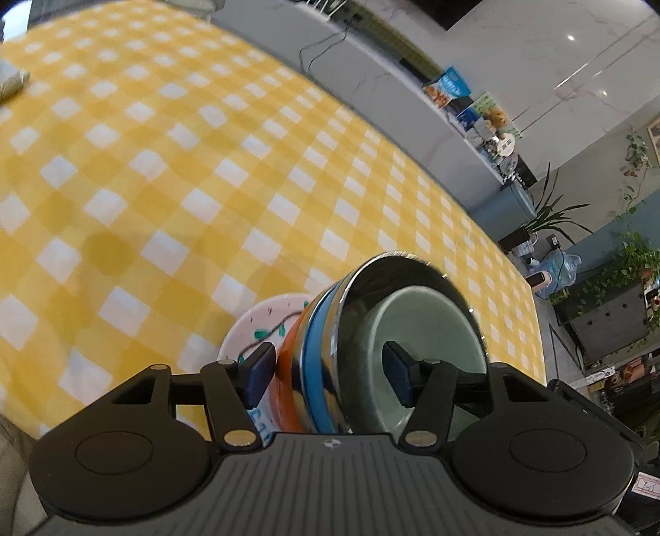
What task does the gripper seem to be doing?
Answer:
It seems to be gripping or stacking nested bowls on a plate.
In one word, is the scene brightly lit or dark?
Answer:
Bright
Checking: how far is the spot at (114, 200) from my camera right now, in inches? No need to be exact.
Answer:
7 inches
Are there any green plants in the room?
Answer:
Yes, on the right side.
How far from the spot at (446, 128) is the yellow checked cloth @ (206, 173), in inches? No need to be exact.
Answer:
63 inches
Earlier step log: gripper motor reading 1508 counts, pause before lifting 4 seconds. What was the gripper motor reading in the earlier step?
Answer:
The gripper motor reading was 1508 counts.
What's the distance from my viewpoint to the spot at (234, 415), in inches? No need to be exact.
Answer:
3 inches
